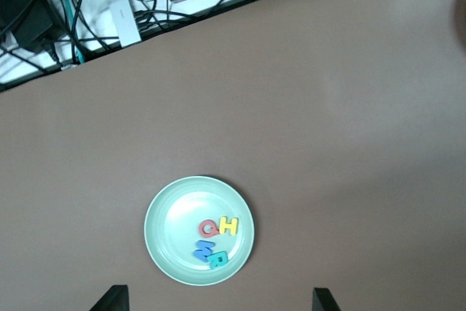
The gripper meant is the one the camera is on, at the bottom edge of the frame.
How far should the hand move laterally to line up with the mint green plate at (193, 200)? left 8.0 cm
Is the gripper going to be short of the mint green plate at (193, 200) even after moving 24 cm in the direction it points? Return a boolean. true
